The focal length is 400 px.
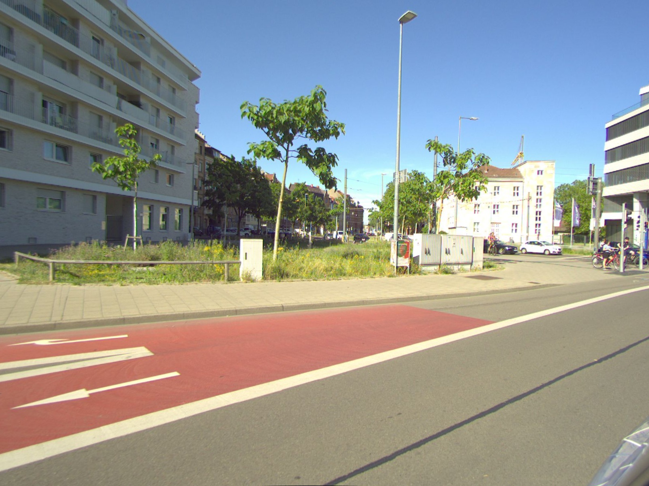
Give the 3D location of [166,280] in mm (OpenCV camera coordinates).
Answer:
(-4120, 931, 10388)

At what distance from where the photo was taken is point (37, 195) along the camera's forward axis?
25126 millimetres

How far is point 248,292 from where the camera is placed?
9.24 m

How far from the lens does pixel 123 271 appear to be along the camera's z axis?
1154cm

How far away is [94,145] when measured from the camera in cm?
2876

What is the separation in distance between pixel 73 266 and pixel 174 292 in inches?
165

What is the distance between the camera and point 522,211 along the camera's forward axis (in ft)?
262

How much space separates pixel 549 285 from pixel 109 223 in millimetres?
33865

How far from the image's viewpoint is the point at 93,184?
28.8 metres

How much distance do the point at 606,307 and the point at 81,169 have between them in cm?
3030

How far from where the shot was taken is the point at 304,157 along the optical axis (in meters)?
13.7

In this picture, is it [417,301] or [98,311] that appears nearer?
[98,311]

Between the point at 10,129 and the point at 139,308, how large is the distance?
2222 cm

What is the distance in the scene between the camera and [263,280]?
10.9 m

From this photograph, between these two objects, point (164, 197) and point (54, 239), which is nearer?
point (54, 239)

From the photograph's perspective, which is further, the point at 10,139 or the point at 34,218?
the point at 34,218

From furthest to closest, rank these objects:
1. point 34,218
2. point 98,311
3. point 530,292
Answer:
1. point 34,218
2. point 530,292
3. point 98,311

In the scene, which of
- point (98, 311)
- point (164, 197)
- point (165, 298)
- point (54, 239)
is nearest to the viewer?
point (98, 311)

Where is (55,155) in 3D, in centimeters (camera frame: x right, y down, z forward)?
(-1754, -549, 2570)

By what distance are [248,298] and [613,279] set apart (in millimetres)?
14408

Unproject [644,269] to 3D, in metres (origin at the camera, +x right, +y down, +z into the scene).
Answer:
(16.72, 1.33, 21.61)

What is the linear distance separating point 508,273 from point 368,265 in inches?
211

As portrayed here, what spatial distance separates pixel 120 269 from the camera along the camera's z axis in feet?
40.3
